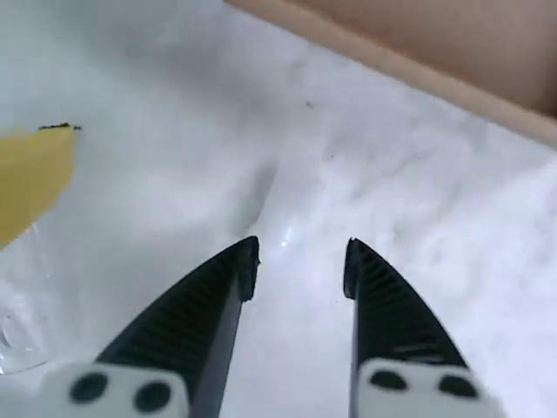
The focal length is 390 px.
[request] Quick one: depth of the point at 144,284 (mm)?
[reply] 169 millimetres
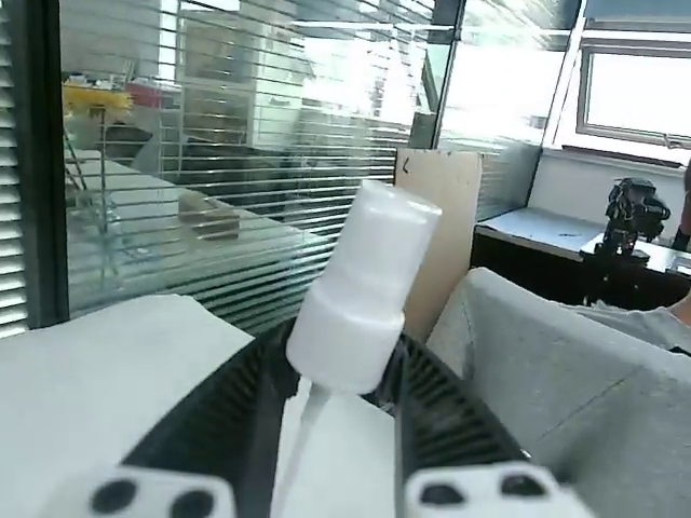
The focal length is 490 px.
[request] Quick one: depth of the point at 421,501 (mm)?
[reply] 72 millimetres
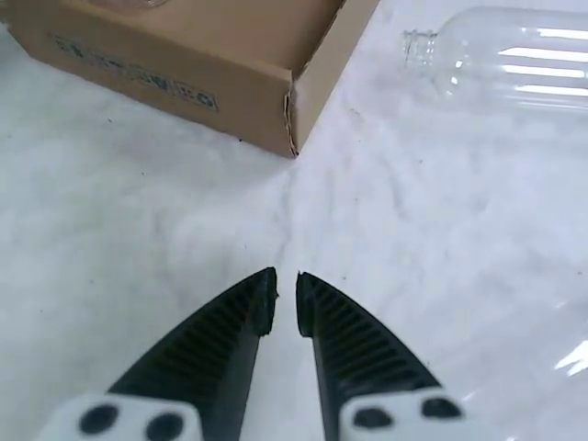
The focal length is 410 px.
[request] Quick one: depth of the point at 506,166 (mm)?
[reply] 198 millimetres
